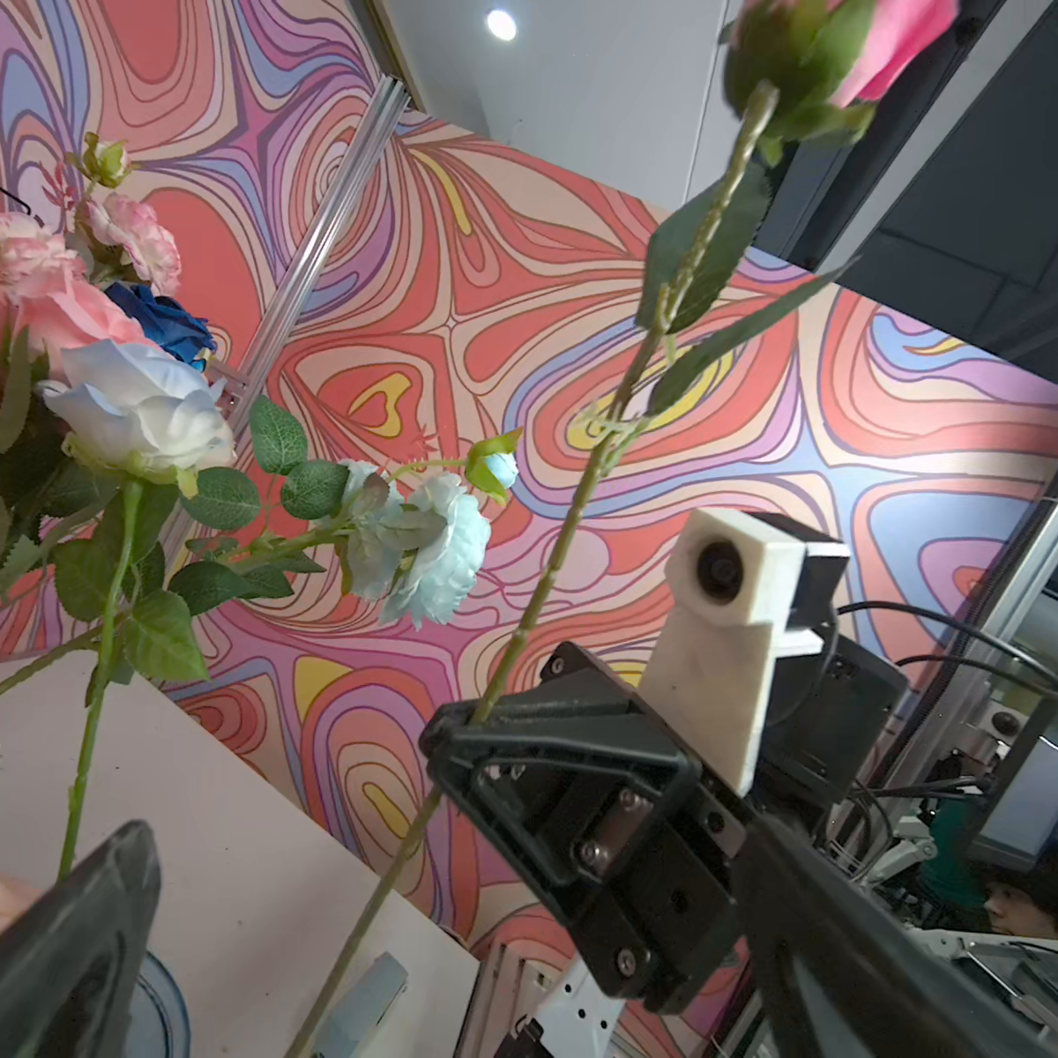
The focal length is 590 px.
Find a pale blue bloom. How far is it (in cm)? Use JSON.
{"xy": [438, 582], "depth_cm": 28.2}
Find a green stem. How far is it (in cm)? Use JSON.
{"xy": [133, 487], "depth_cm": 28.1}
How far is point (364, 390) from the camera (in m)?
0.92
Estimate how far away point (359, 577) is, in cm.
29.9
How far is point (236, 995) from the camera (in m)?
0.55
